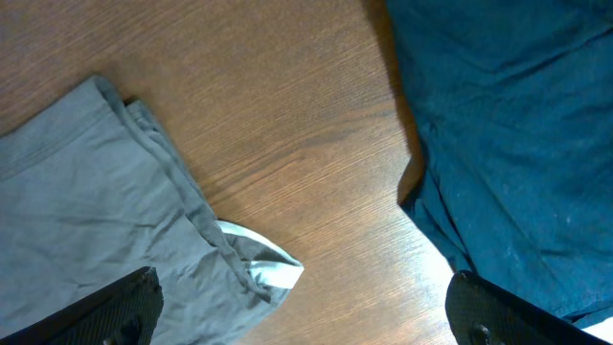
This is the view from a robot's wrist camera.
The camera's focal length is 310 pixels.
How far left/right, up/down and in/out from the fingertips is the dark blue cloth at (505,61), in cm? Roughly is fine.
Right 17 cm / up 5 cm / forward 21 cm.
how far in front of the tool tip is the grey garment at (107,214), along the approach
Measure in cm. Roughly is fine.
21 cm.
left or right to line up w/ the grey garment at (107,214)?
Left.
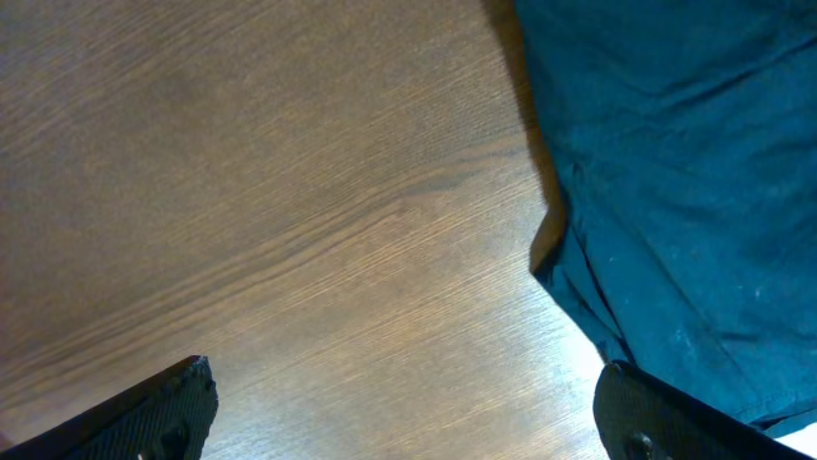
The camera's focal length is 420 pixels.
How far left/right, up/down and in/out from the fingertips is the navy cloth at (673,82), in cm? Roughly is fine.
Right 17 cm / up 5 cm / forward 21 cm.
